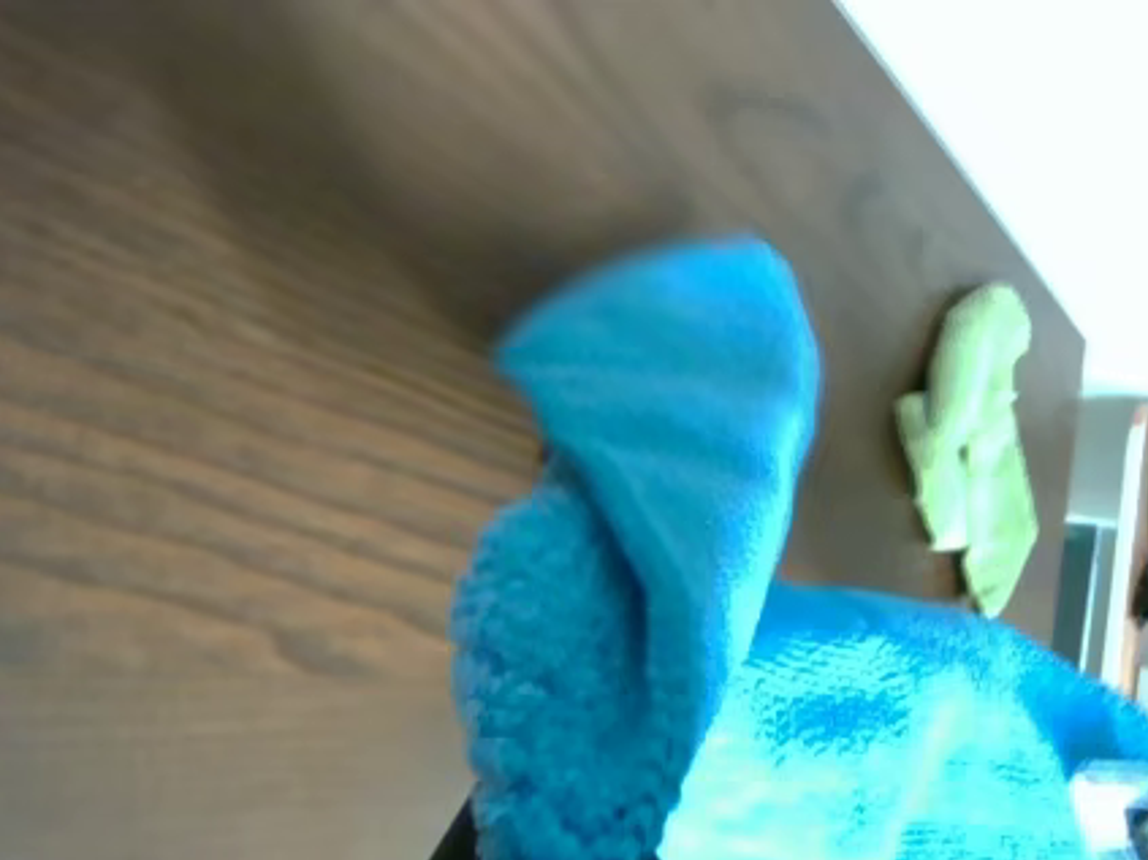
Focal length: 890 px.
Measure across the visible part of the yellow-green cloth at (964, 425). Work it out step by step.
Actual size ≈ 20.5 cm
Opposite edges: (961, 300), (969, 590)
Size in the image = √((969 − 961)² + (590 − 300)²) = 290 px
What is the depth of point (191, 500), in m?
0.223
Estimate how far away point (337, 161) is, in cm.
24.5
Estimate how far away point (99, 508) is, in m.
0.206
